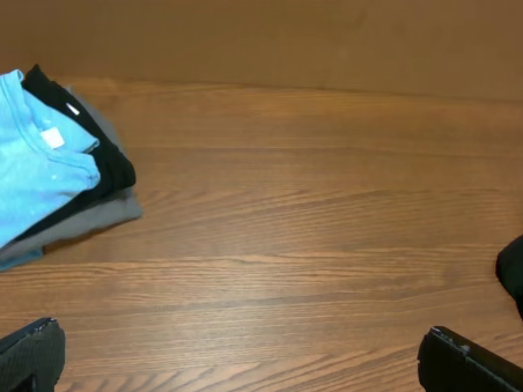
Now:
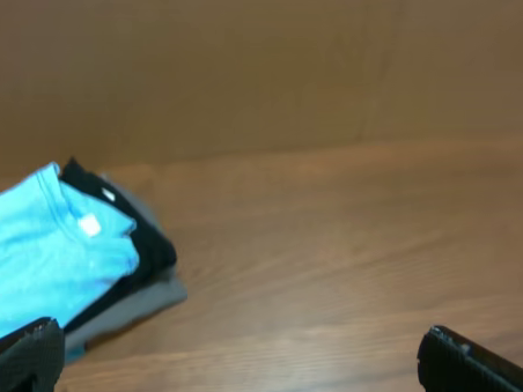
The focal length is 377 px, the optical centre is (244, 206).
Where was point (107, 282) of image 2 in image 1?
[68, 195]
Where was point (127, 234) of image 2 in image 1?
[90, 150]
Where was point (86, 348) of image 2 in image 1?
[44, 251]
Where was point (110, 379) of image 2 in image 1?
[66, 280]
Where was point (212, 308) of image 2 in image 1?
[164, 227]
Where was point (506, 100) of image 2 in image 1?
[463, 69]
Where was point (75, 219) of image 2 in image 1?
[39, 130]
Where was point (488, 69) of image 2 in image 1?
[453, 38]
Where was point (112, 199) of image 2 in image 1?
[76, 113]
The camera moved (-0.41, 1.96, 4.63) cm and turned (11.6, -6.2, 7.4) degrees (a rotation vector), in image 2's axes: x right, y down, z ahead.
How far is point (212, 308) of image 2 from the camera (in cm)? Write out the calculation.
In image 1: (164, 227)
Lens distortion: small
Corrected for the turn = (164, 227) rotated by (-11.6, 6.2, -7.4) degrees = (212, 312)
Parallax in y = 312 - 308 = 4 px, too small to triangulate
Depth by eye: about 54.6 cm
